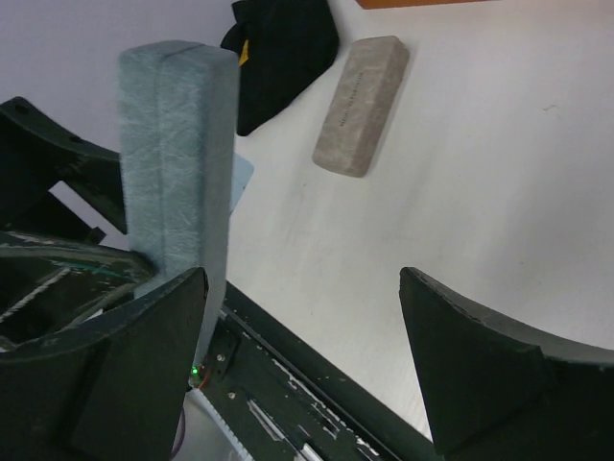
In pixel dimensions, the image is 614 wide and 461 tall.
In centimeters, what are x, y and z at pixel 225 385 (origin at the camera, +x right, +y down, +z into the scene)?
(-11.1, 21.0, 51.0)

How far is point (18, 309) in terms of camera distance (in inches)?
6.70

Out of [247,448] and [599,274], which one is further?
[247,448]

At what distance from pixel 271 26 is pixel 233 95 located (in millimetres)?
481

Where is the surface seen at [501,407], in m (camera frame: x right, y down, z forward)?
(0.038, 0.035, 0.073)

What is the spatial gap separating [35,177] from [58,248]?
0.09 m

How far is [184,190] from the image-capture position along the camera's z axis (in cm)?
14.7

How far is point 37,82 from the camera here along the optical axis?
601 millimetres

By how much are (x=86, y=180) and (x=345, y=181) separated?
0.969ft

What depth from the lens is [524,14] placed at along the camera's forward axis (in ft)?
1.16

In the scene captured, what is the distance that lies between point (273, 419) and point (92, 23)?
678 millimetres

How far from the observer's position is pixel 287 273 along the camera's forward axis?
48.5 centimetres

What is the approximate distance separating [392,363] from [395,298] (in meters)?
0.06

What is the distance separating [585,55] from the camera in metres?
0.31

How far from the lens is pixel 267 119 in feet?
1.92

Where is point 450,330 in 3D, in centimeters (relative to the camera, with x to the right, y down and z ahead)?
(3.8, 2.6, 9.8)

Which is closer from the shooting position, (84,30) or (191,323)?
(191,323)

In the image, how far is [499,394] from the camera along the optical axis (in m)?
0.07

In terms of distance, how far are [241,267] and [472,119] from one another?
0.36 meters

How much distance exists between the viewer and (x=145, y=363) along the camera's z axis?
92 millimetres

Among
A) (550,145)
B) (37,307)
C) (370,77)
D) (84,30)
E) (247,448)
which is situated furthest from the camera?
(84,30)

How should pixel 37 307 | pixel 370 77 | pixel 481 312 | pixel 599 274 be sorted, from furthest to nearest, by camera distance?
pixel 370 77 > pixel 599 274 > pixel 37 307 > pixel 481 312
